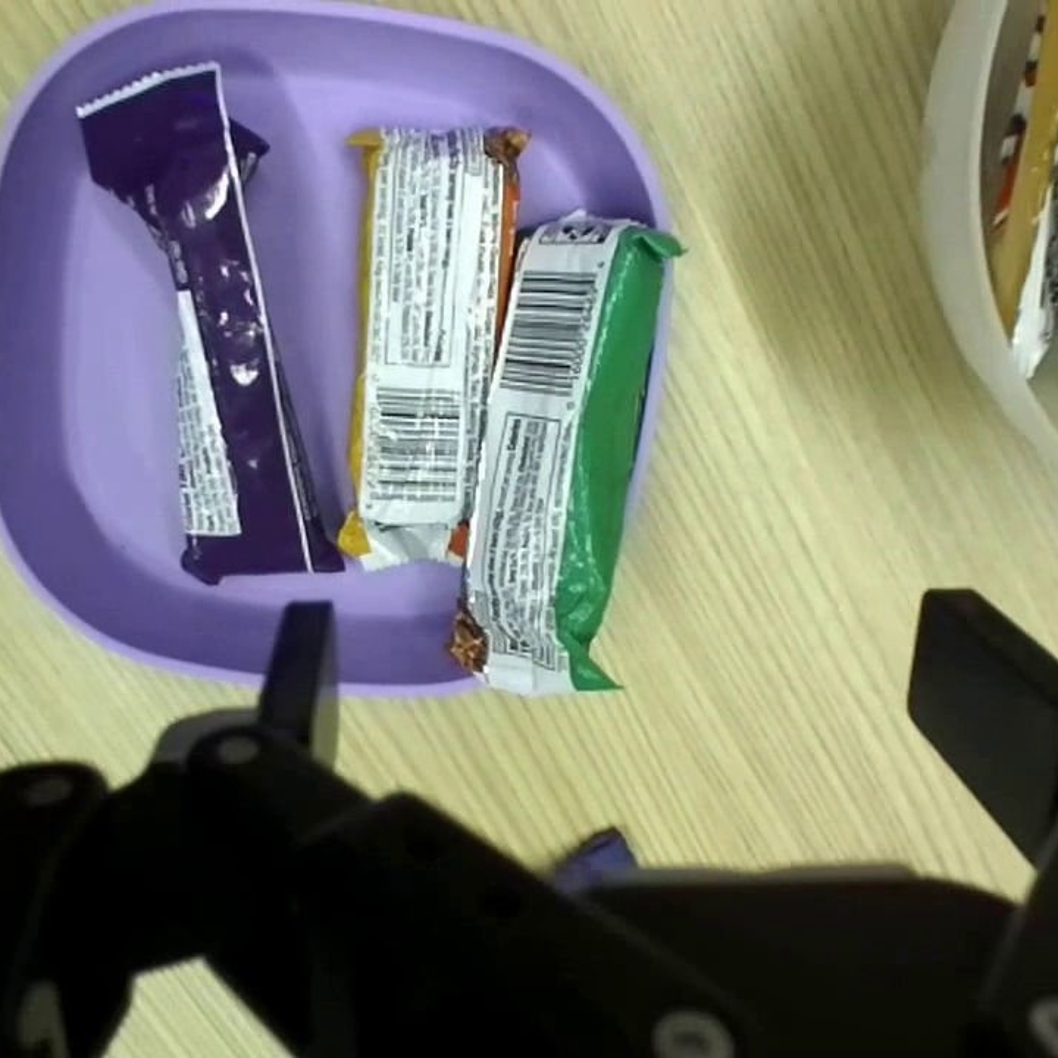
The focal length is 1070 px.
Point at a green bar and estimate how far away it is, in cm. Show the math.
Location: (554, 456)
Opposite edges: (529, 694), (600, 216)
Size in the image = √((600 - 529)² + (694 - 216)²) = 483 px
Actual size ≈ 13.0 cm
Distance from the camera = focal length · actual size / size in the image = 1070 · 13.0 / 483 = 28.8 cm
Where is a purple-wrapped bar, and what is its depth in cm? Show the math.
Location: (229, 338)
Opposite edges: (157, 73), (275, 573)
Size in the image = √((275 - 157)² + (573 - 73)²) = 514 px
Actual size ≈ 13.8 cm
Distance from the camera = focal length · actual size / size in the image = 1070 · 13.8 / 514 = 28.7 cm
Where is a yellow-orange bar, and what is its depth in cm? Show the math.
Location: (422, 325)
Opposite edges: (426, 559), (437, 131)
Size in the image = √((437 - 426)² + (559 - 131)²) = 428 px
Actual size ≈ 11.9 cm
Distance from the camera = focal length · actual size / size in the image = 1070 · 11.9 / 428 = 29.8 cm
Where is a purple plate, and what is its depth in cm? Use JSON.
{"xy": [90, 369], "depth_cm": 31.8}
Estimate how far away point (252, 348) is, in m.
0.28
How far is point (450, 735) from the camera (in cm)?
35.1
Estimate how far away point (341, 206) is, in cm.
30.7
